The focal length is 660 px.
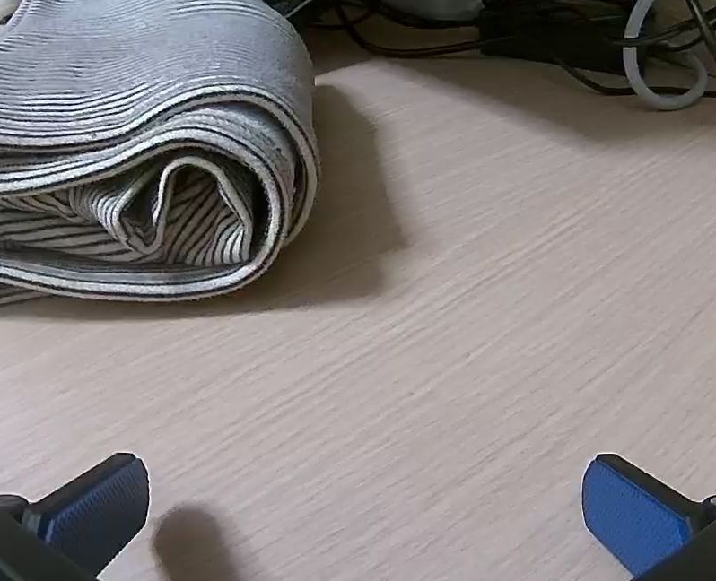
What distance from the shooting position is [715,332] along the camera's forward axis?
199mm

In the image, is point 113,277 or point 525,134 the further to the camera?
point 525,134

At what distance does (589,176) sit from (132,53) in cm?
19.6

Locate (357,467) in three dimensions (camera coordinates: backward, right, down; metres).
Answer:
(-0.168, 0.000, 0.044)

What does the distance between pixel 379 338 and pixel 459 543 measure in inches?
2.98

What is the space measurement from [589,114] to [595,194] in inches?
3.63

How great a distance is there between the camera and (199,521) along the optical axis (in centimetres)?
15.6

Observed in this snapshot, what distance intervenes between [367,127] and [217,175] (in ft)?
0.51

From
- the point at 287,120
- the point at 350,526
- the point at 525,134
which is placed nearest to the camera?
the point at 350,526

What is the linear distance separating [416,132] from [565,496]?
0.22 meters

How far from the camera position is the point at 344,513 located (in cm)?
15.7

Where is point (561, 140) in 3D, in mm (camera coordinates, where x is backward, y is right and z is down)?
(-317, 97, -72)

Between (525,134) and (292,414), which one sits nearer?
(292,414)

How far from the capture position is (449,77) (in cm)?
39.8

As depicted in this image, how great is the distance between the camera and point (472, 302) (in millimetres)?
221

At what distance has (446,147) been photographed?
0.32 metres

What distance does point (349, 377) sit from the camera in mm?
195

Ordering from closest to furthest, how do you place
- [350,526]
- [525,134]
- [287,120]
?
[350,526], [287,120], [525,134]

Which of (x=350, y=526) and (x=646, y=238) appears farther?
(x=646, y=238)

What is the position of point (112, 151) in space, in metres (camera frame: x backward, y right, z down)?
(-0.206, -0.077, -0.044)

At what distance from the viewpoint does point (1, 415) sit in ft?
0.62

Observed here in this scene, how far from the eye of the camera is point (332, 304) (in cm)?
22.4

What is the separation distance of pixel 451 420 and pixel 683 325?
0.281 ft
